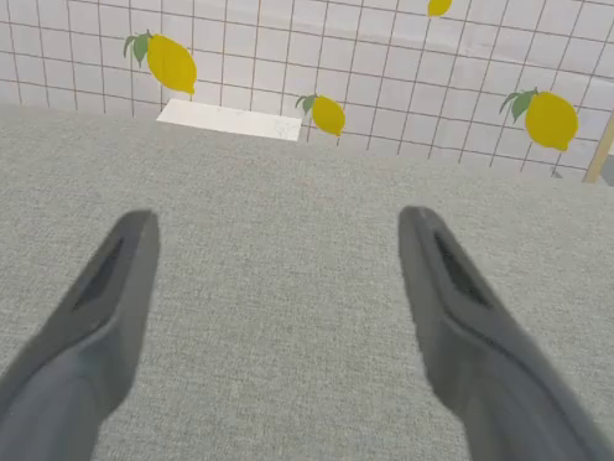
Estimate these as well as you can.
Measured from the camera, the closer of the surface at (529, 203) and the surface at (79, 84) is the surface at (529, 203).
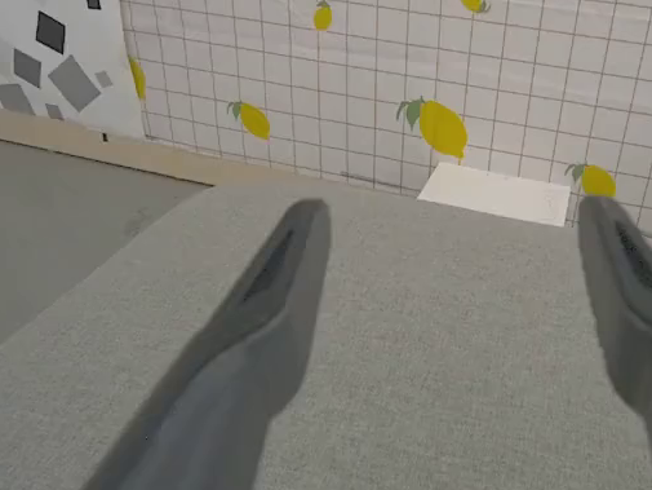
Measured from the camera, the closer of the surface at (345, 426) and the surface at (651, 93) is the surface at (345, 426).
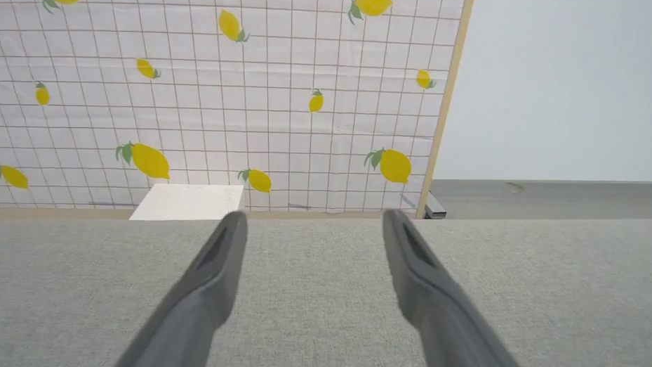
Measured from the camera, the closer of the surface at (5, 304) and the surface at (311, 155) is the surface at (5, 304).
